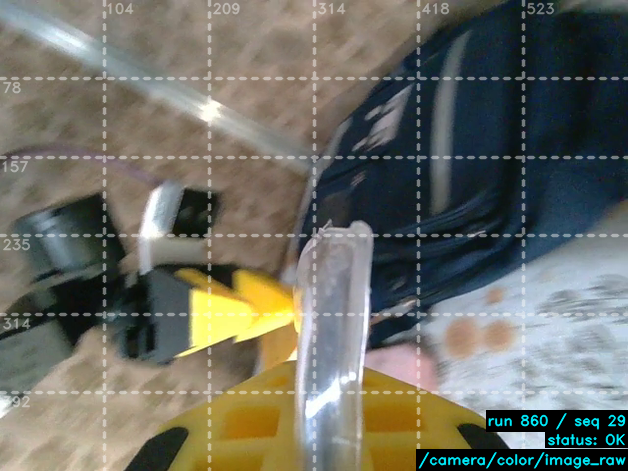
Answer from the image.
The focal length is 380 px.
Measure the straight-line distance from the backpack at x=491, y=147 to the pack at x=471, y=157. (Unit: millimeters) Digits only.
18
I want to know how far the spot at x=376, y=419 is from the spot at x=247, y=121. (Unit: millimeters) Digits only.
906
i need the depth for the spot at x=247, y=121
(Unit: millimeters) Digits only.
907
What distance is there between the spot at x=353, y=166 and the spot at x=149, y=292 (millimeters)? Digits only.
351
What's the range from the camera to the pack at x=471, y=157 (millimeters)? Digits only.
340
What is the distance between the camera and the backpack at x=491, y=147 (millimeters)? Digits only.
328
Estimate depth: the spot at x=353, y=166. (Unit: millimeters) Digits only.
536
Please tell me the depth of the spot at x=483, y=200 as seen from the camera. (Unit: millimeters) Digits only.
315
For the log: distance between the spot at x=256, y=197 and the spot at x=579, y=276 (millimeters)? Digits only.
728
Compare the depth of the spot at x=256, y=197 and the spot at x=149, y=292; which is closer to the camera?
spot at x=149, y=292
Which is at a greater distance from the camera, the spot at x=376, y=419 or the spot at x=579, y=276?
spot at x=579, y=276
